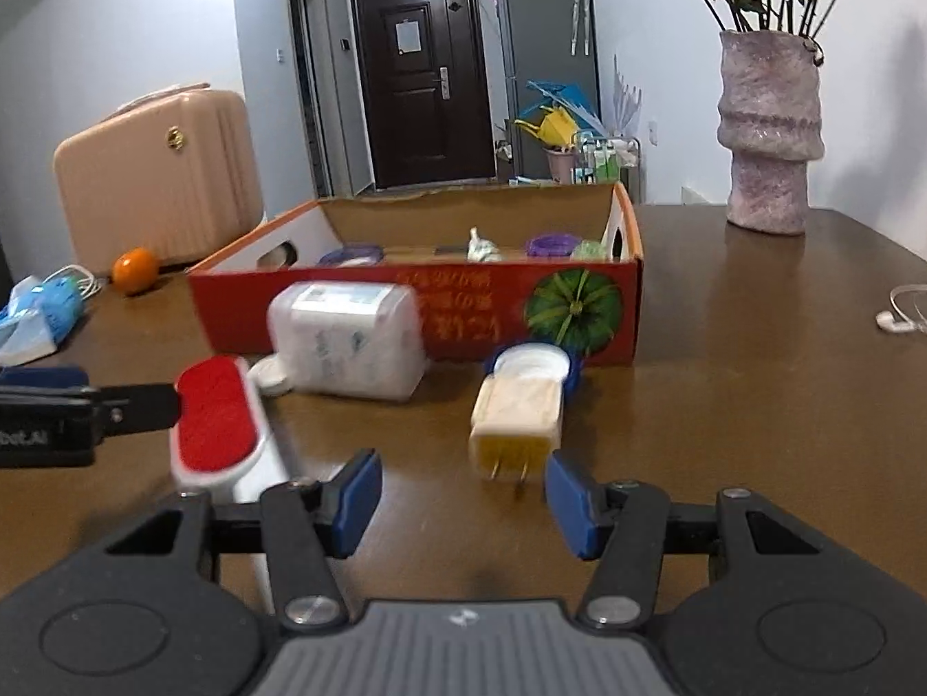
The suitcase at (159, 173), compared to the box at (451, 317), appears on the left side in the image.
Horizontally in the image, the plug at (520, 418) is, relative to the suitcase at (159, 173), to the right.
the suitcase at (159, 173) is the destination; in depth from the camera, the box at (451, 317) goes farther
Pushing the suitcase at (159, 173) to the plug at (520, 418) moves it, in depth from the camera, closer
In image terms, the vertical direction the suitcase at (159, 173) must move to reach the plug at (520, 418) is down.
